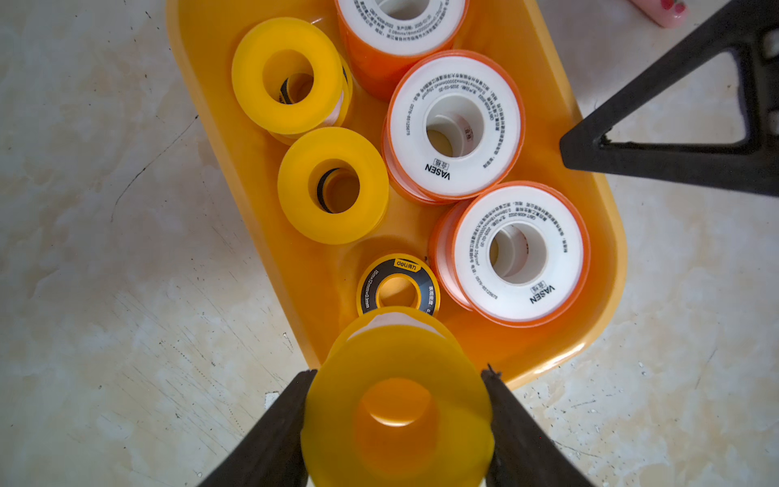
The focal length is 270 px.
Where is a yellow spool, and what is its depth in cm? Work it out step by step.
Position in the image: (331, 147)
Opposite edges: (277, 186), (388, 186)
Size in the image = 388 - 277 = 111 px
Physical size: about 5.7 cm
Depth = focal length * physical size / size in the image = 270 * 5.7 / 111 = 13.9 cm
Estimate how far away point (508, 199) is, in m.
0.140
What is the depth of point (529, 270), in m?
0.150
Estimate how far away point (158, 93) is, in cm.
18.1
